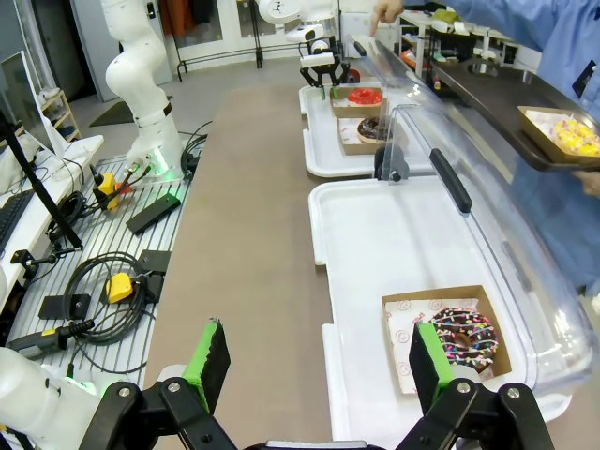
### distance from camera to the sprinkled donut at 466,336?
about 361 mm

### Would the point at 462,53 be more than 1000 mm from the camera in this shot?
yes

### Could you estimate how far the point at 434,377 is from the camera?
about 99 mm

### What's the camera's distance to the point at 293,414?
about 351 mm

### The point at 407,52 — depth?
about 3018 mm

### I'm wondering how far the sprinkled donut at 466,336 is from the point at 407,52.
about 3408 mm

